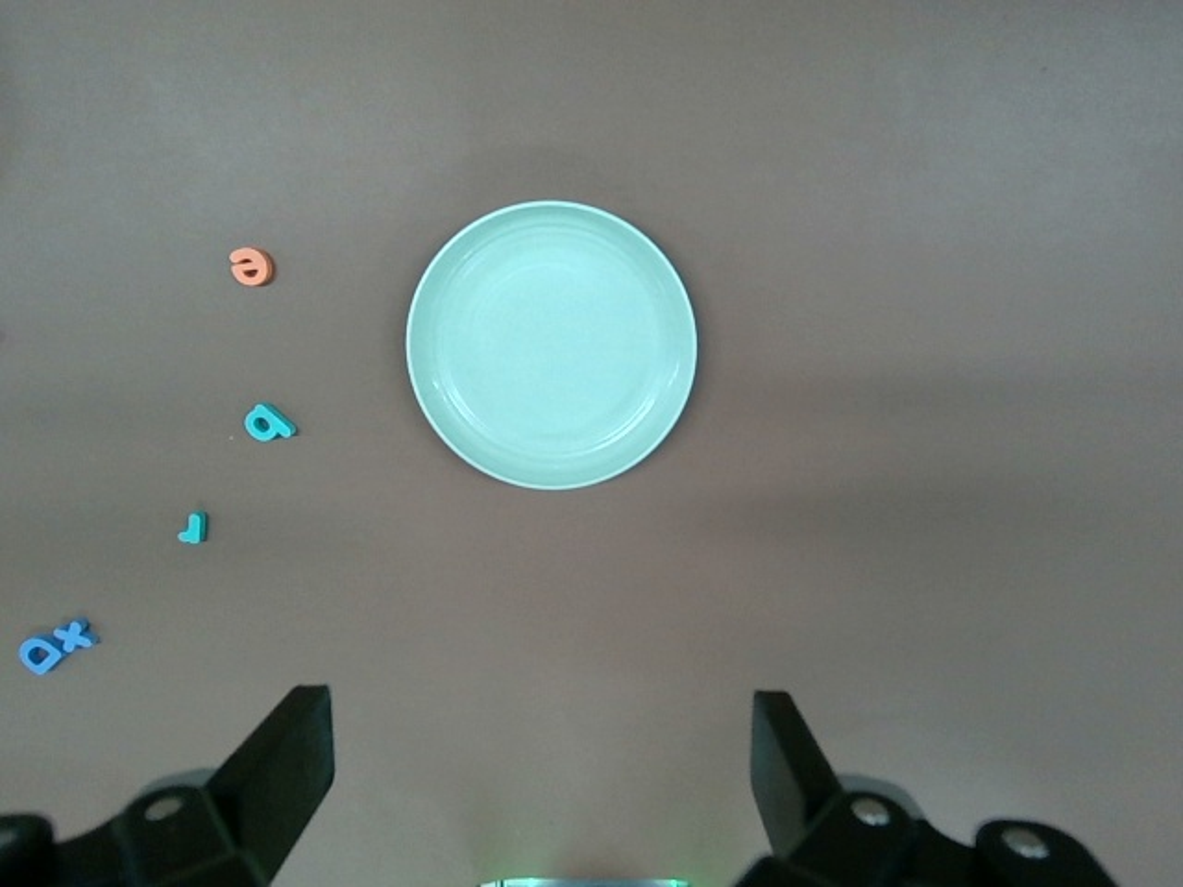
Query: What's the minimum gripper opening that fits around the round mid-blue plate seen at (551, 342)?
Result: 196 millimeters
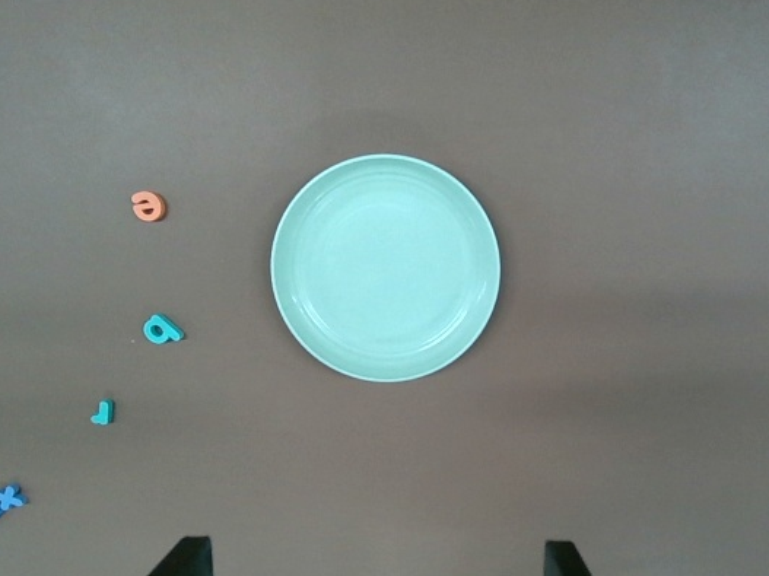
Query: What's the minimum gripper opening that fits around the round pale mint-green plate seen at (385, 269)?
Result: 197 millimeters
